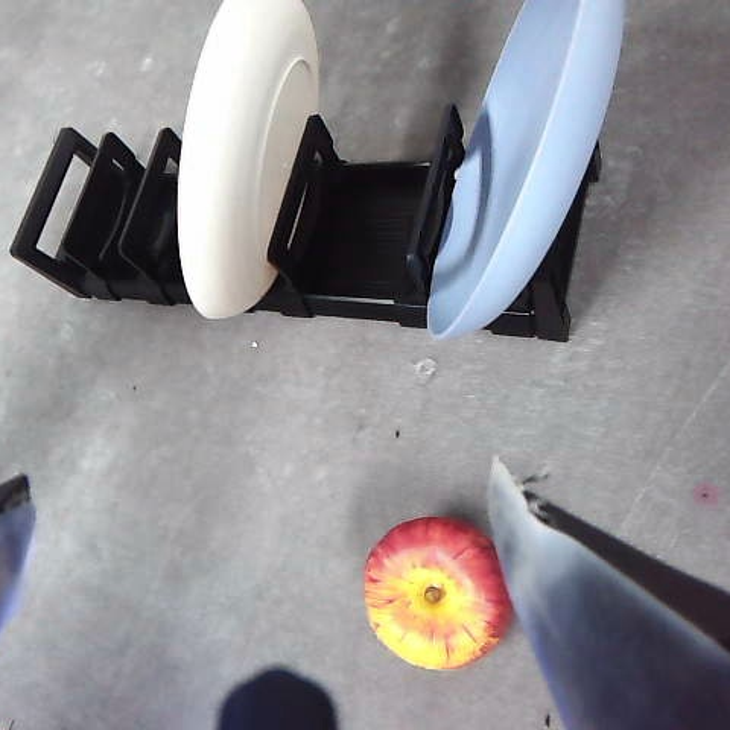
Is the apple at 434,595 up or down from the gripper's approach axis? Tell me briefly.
Go down.
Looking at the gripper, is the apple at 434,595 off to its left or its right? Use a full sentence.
In the photo, the apple at 434,595 is found to the right of the gripper.
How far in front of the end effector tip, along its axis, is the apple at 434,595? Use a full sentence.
In the gripper's forward direction, the gap from the tips to the apple at 434,595 measures 5.6 inches.
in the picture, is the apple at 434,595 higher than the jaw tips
No.
